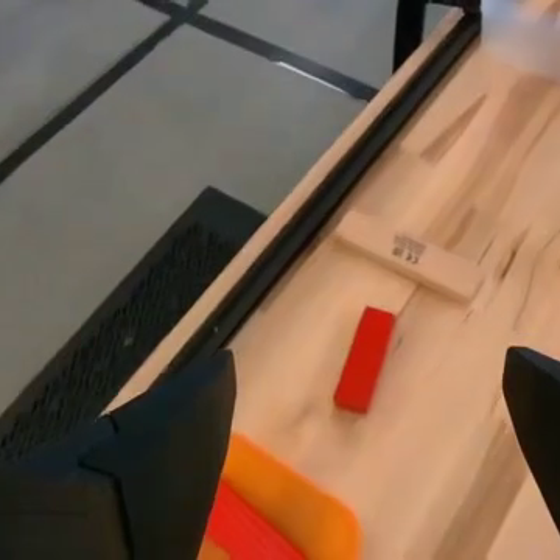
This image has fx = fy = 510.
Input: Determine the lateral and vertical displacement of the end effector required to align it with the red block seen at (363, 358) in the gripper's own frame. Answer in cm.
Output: 1.8 centimeters right / 11.7 centimeters down
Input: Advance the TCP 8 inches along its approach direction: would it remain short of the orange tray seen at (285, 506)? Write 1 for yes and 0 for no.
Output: 0
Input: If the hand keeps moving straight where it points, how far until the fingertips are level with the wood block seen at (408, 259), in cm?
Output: 28.6 centimeters
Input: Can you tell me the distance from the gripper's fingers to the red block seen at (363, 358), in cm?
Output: 25.4 centimeters
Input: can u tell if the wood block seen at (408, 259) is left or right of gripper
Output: Right
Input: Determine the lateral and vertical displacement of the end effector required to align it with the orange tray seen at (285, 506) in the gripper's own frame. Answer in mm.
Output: 34 millimeters left / 182 millimeters down
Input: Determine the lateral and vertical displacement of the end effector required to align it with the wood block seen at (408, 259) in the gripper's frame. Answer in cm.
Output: 5.7 centimeters right / 6.1 centimeters down
